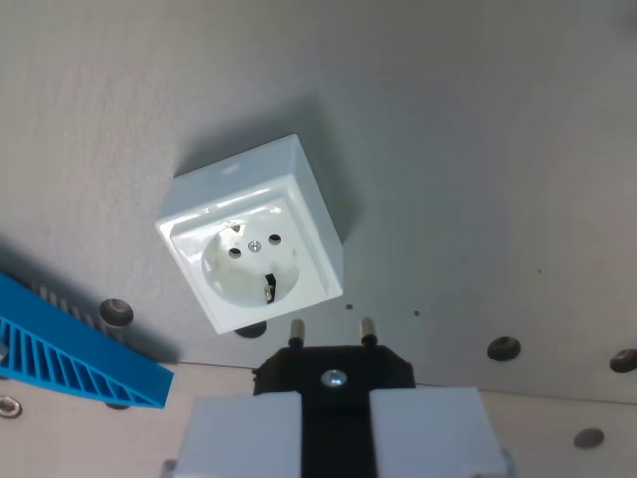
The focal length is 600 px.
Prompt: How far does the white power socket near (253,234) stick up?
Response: 0.051 m

